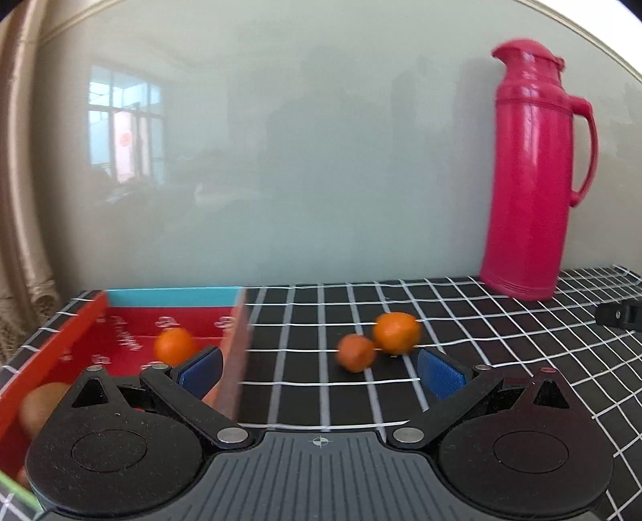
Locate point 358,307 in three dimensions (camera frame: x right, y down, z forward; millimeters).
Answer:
(47, 38, 364)

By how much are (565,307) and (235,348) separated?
1.434 feet

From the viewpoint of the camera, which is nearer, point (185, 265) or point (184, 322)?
point (184, 322)

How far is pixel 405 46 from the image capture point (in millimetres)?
335

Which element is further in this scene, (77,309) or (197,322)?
(77,309)

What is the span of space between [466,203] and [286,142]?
29.3cm

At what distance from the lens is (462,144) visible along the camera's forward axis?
0.39 metres

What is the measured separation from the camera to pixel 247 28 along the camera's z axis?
12.53 inches

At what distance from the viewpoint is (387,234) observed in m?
0.45

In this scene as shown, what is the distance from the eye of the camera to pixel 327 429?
0.646 ft

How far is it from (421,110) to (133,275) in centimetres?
54.2

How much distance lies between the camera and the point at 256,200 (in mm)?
421

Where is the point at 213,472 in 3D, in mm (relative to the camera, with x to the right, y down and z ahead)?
(-21, 38, 47)

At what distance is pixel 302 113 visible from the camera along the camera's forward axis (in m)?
0.38

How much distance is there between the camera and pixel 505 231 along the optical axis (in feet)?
1.20

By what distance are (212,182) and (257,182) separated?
7.0 cm

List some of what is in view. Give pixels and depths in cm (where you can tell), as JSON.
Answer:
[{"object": "red tray", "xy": [52, 344]}, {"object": "checked tabletop", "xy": [305, 321], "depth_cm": 33.7}, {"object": "brown fruit", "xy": [38, 404]}, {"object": "pink thermos", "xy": [529, 192], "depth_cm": 32.0}]

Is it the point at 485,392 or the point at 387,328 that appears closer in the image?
the point at 485,392
